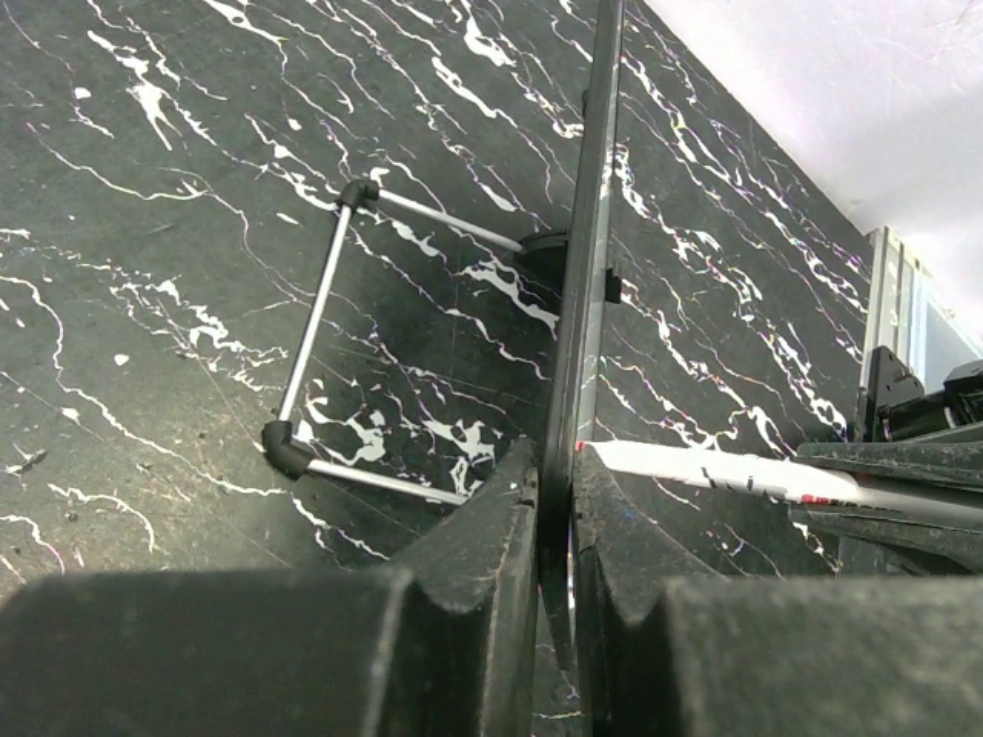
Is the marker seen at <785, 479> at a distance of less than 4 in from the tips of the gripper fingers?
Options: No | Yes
Yes
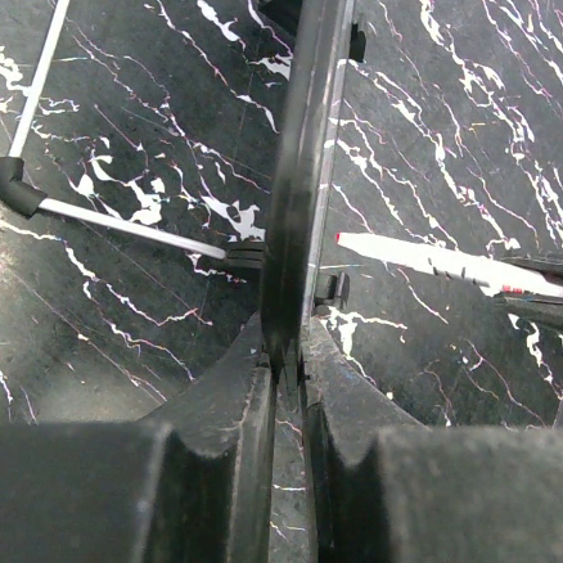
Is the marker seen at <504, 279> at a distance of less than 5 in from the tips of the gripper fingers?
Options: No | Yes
Yes
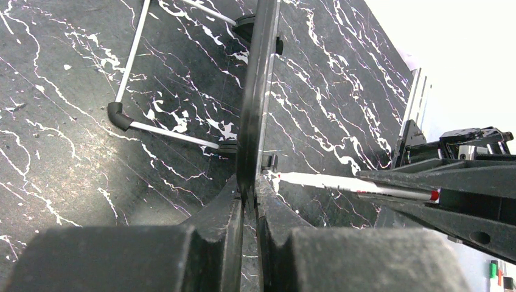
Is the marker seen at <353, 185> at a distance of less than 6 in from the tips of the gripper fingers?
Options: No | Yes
Yes
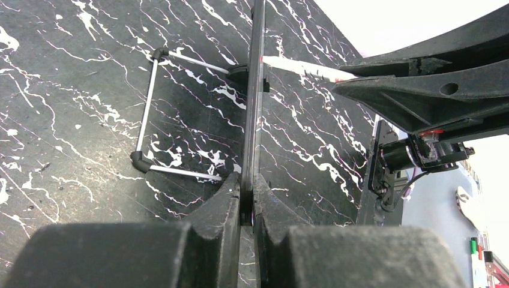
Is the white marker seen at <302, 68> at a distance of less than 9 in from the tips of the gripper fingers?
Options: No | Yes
Yes
